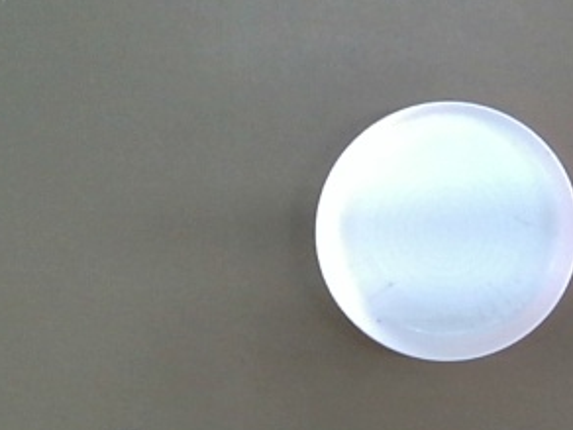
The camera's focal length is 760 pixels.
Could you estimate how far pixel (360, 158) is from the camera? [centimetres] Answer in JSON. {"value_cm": 52.4}
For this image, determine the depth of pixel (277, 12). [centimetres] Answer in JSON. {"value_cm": 52.9}
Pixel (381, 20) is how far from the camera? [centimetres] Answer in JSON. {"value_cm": 51.8}
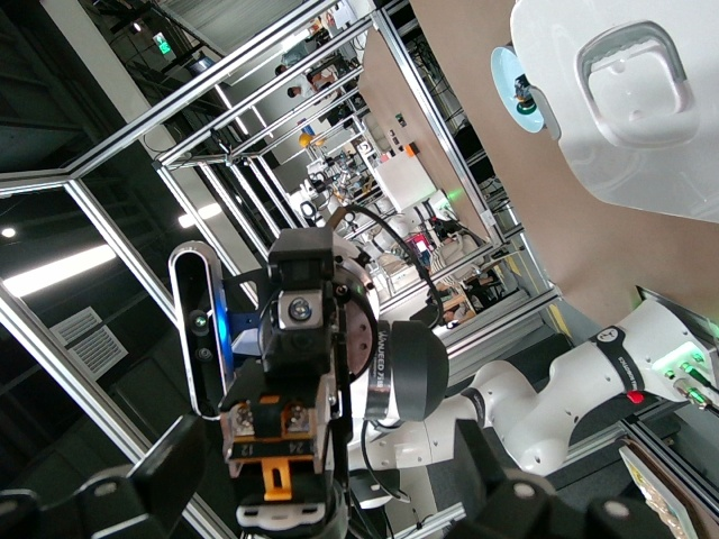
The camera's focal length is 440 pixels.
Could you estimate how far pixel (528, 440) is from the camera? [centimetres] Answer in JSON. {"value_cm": 74.0}
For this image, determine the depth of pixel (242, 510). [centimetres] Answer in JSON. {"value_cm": 14.4}
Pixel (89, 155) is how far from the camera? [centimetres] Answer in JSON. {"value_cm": 130.3}
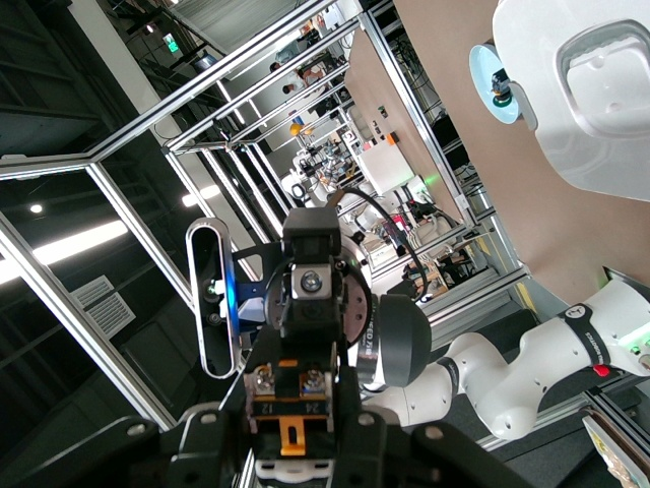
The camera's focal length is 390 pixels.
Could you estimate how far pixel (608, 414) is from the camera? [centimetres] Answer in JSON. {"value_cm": 154.2}
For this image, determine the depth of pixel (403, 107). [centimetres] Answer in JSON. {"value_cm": 200.4}
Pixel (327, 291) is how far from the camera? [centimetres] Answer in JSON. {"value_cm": 15.6}
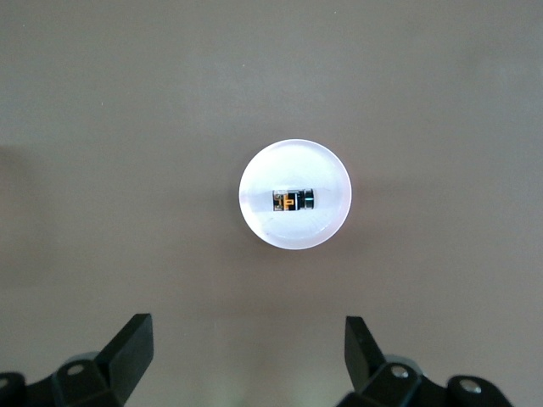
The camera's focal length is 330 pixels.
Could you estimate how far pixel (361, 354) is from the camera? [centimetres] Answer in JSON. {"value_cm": 12.0}
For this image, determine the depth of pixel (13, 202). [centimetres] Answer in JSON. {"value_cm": 56.9}
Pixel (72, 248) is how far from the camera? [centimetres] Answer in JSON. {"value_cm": 58.3}
